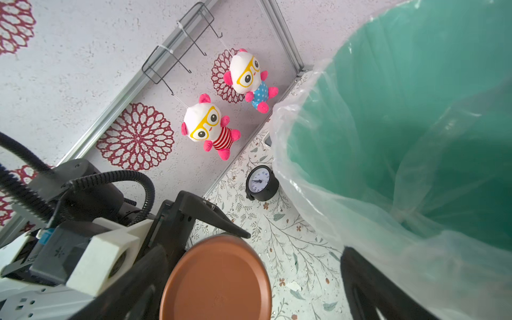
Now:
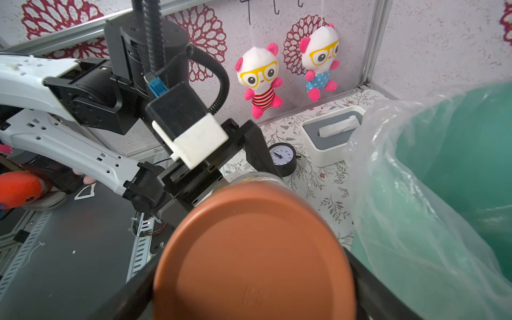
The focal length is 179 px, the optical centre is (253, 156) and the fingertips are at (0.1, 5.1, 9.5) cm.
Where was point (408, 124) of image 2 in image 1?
[302, 113]
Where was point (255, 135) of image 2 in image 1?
[189, 203]
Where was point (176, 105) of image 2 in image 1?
[57, 251]
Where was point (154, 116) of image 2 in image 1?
[40, 274]
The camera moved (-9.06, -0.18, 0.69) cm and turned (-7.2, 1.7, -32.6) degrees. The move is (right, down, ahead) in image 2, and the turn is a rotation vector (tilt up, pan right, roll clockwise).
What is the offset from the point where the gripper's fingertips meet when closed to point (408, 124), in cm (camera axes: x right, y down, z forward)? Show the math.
Match in image 1: (302, 113)
Lens distortion: small
Corrected for the turn = (302, 113) rotated by (7.2, -1.7, 32.6) degrees = (320, 123)
Parallax in x = 320 - 408 = -88 px
Pixels from centre = 320 - 253 = 67 px
Depth = (focal length * move right - pixels from centre * move ahead) / parallax = (179 * (-9.06) - 67 * 0.69) / (-88) = (-1621.74 - 46.23) / (-88) = -1667.97 / (-88) = 19.0 cm
Right of the camera ~ 16.5 cm
Down from the camera ~ -3.2 cm
From the fingertips = (right, down, depth) - fingertips = (16.5, -3.2, 19.0) - (0.1, 5.1, 9.5) = (16.4, -8.3, 9.5) cm
Is that point where the fingertips would close? no
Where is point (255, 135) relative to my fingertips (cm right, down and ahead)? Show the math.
Match in image 1: (189, 203)
Lens distortion: small
Corrected for the turn = (189, 203) rotated by (7.2, -1.7, 32.6) degrees = (175, 138)
Parallax in x = 175 - 255 = -80 px
Pixels from centre = 175 - 253 = -78 px
Depth = (focal length * move right - pixels from centre * move ahead) / parallax = (179 * (-9.06) - (-78) * 0.69) / (-80) = (-1621.74 - (-53.82)) / (-80) = -1567.92 / (-80) = 19.6 cm
Right of the camera ~ 0.2 cm
Down from the camera ~ -2.1 cm
From the fingertips = (right, down, depth) - fingertips = (0.2, -2.1, 19.6) - (0.1, 5.1, 9.5) = (0.1, -7.2, 10.1) cm
Is that point where the fingertips would close? no
